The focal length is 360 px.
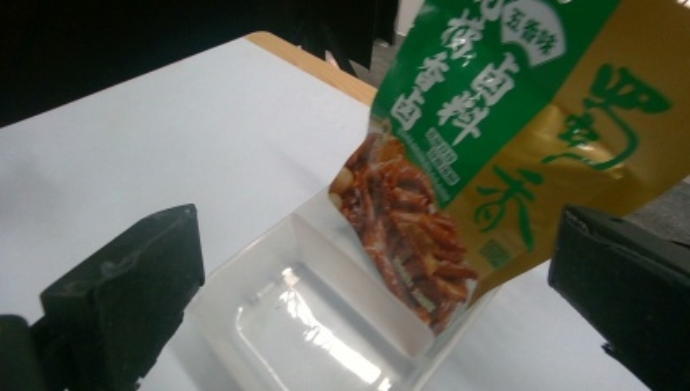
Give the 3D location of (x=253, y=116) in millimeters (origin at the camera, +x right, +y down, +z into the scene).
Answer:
(-113, -98, 439)

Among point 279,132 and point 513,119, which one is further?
point 279,132

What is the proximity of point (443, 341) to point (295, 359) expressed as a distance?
107 mm

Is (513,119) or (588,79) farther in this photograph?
(513,119)

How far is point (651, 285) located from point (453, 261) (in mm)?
152

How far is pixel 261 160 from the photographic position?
0.387 metres

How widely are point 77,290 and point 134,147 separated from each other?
0.407m

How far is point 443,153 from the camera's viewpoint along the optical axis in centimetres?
20.5

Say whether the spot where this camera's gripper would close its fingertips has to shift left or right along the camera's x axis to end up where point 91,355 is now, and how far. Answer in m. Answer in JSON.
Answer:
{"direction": "left", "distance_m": 0.049}

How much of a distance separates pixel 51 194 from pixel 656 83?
0.470m

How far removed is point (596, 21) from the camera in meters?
0.135

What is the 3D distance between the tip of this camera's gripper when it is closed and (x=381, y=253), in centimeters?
16.4

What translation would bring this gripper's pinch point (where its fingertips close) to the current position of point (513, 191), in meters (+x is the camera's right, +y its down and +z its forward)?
(0.074, -0.008, 0.061)

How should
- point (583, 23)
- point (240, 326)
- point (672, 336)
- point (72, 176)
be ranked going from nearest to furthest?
point (672, 336) → point (583, 23) → point (240, 326) → point (72, 176)

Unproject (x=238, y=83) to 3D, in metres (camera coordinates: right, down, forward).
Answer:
(-0.146, -0.153, 0.486)

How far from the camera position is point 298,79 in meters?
0.496

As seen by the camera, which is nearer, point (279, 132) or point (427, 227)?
point (427, 227)

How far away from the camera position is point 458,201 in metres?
0.201

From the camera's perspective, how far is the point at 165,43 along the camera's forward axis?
0.977 metres

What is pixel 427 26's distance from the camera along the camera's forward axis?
0.198m

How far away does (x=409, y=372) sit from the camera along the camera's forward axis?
9.67 inches

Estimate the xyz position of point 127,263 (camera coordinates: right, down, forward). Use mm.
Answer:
(-38, 12, 61)

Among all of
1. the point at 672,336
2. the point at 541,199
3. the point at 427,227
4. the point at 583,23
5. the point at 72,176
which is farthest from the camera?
the point at 72,176

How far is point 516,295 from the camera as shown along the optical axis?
0.921 feet

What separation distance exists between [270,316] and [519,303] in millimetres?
194

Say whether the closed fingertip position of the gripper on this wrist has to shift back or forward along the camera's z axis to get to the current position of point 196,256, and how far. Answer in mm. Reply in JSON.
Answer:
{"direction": "back", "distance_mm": 31}
